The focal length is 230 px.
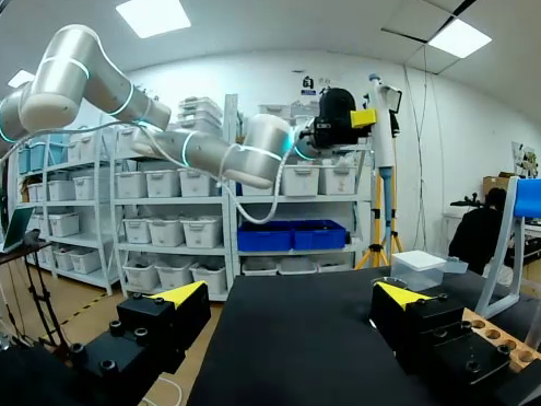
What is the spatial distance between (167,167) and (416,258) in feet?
7.70

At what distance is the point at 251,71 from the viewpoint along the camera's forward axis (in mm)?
2265

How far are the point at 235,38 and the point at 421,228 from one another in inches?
117.50

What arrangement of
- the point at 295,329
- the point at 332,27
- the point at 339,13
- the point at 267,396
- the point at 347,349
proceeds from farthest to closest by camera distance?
the point at 332,27 > the point at 339,13 > the point at 295,329 > the point at 347,349 > the point at 267,396

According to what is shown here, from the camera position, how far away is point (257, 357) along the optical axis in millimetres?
289

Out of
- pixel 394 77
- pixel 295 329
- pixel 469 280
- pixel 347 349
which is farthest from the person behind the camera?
pixel 394 77

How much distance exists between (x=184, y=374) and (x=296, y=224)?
164.7 cm

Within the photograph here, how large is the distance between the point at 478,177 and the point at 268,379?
3.54 metres

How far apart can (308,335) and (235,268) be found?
5.052ft

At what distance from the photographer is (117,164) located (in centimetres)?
216.5

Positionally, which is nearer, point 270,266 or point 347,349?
point 347,349

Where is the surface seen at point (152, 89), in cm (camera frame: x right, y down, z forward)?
(-146.5, -136.5, 229.6)

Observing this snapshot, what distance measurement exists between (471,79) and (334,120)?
3539mm

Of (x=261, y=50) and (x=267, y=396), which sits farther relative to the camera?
(x=261, y=50)

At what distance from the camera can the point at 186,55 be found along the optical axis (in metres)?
2.21

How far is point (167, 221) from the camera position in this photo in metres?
1.80

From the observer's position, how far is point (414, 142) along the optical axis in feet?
7.29

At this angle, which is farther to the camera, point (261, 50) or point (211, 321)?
point (261, 50)

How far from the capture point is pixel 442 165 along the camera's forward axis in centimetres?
223.8

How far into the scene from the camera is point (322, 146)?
445mm

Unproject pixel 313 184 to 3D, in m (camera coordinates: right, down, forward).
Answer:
(0.319, -0.141, 1.713)

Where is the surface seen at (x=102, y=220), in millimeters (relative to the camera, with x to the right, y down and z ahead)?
(-2014, 201, 2205)

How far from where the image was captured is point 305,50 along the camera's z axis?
223.1 centimetres
